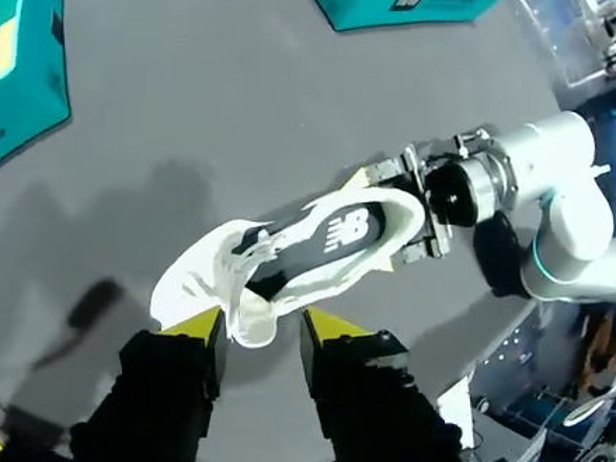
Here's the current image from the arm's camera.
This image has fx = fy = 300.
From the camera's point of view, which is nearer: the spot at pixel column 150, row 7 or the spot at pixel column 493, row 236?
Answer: That would be the spot at pixel column 150, row 7.
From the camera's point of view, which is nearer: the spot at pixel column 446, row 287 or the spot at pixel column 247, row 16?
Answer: That would be the spot at pixel column 247, row 16.
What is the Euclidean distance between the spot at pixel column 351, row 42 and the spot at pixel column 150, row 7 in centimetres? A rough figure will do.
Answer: I'd say 31 cm.
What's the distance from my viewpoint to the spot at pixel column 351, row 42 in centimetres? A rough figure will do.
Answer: The spot at pixel column 351, row 42 sits about 37 cm away.
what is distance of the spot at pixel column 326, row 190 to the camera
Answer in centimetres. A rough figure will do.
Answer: 36 cm or so.
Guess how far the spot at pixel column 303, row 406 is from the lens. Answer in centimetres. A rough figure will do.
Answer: Looks like 36 cm.
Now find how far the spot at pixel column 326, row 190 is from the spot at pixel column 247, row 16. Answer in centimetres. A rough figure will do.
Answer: The distance is about 27 cm.
